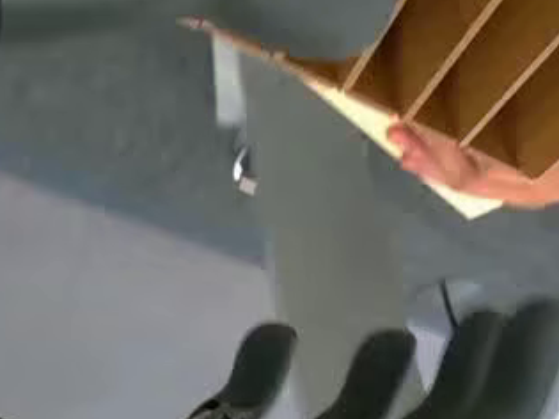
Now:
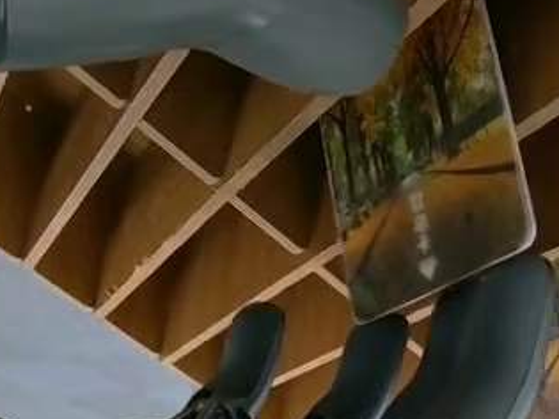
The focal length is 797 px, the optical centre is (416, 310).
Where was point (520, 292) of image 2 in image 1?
moved
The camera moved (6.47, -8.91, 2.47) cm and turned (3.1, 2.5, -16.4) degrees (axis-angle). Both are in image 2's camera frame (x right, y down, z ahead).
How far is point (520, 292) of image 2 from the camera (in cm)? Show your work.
Match in image 1: it moved, so can't triangulate
Estimated depth ≈ 14.4 cm
